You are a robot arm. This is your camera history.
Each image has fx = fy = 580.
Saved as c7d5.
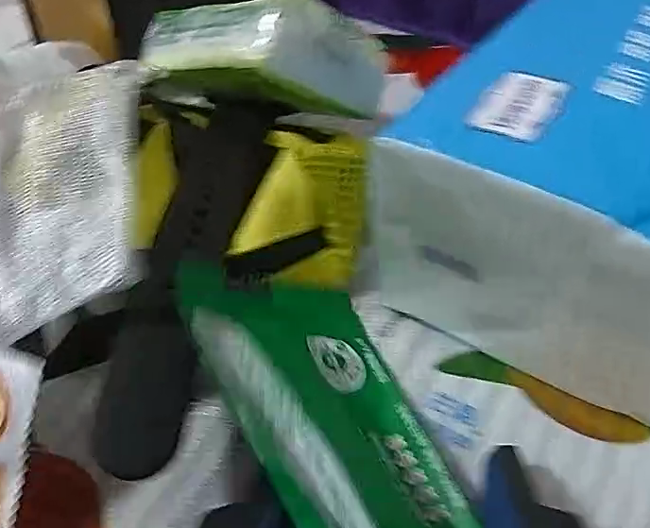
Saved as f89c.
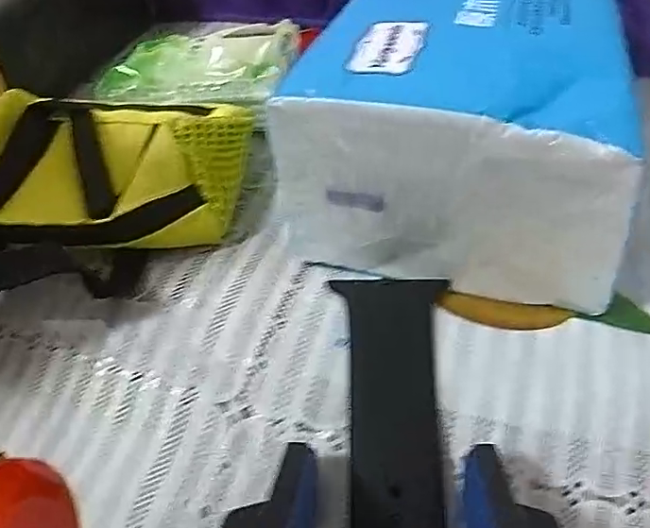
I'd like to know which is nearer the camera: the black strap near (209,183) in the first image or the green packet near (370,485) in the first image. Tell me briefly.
That's the green packet.

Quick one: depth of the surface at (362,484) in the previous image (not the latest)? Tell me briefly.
That's 0.104 m.

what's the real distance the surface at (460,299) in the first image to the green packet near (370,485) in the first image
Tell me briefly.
That's roughly 0.051 m.

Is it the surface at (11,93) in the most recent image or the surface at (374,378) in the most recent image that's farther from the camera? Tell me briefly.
The farther one is the surface at (11,93) in the most recent image.

